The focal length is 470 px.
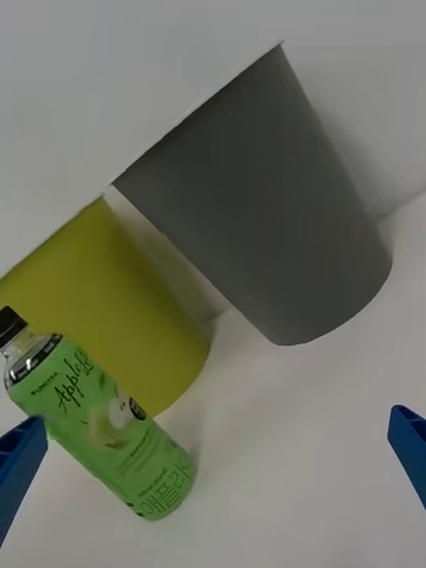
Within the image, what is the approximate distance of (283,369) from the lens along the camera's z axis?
435mm

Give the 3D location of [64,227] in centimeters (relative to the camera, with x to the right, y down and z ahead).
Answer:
(-15.0, -5.7, 47.1)

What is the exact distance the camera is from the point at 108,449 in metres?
0.35

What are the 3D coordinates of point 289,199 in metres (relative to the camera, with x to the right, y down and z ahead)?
(0.063, -0.070, 0.385)

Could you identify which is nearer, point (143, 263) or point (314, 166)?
point (314, 166)

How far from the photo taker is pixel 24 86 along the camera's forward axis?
549 millimetres

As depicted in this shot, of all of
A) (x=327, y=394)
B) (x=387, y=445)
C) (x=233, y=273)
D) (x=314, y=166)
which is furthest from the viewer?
(x=233, y=273)

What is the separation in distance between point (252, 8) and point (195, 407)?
420 mm

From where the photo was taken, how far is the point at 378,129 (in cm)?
51.7

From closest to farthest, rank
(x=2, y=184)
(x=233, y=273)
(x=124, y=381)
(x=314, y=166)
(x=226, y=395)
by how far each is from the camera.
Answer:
(x=314, y=166), (x=233, y=273), (x=226, y=395), (x=124, y=381), (x=2, y=184)

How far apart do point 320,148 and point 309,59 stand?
0.508ft

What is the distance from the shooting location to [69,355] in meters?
0.35

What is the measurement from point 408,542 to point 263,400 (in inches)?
7.81

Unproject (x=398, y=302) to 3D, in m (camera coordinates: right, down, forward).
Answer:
(0.160, 0.016, 0.398)

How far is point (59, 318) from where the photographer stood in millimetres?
483

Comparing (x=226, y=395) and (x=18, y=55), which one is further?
(x=18, y=55)

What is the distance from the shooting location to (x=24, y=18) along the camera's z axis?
0.52m

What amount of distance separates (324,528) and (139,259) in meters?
0.36

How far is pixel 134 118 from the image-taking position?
549 millimetres

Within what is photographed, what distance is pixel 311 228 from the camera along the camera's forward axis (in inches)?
15.63

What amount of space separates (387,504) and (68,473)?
1.422 ft

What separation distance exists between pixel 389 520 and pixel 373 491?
2.2cm

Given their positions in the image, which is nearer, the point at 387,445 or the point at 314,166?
the point at 387,445
